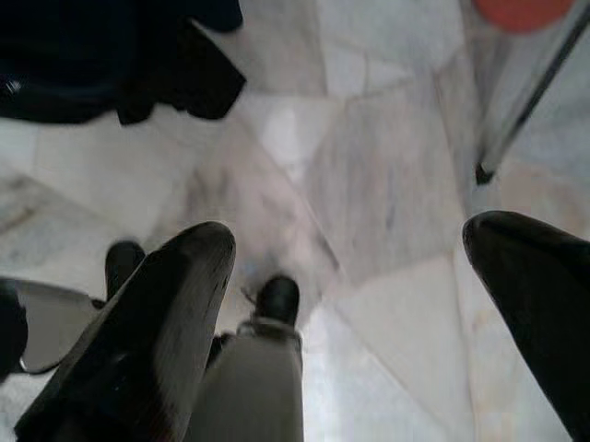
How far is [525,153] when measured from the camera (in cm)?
64.9

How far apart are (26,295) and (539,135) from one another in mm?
772

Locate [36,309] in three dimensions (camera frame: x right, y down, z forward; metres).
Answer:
(-0.242, 0.089, 0.347)

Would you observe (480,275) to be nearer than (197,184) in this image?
Yes

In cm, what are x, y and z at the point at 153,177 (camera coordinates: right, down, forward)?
(-24.3, -6.5, 64.1)

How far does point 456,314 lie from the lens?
25.41 inches

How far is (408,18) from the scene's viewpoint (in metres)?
0.655

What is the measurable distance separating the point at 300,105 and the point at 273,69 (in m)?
0.078

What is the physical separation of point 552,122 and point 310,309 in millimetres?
535

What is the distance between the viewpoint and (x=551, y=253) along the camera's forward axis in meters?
0.070

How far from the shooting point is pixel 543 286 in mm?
72

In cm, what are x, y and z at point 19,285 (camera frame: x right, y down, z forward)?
(-25.0, 6.4, 33.7)

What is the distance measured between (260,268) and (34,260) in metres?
0.388

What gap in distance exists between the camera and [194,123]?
0.642 m

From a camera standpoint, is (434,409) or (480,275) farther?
(434,409)

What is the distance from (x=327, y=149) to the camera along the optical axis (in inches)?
25.52

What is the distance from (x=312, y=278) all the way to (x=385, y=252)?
0.444 ft

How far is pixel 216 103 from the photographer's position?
635 millimetres

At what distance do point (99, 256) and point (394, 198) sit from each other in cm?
51.8

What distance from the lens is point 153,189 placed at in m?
0.641

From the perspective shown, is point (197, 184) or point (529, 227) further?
point (197, 184)
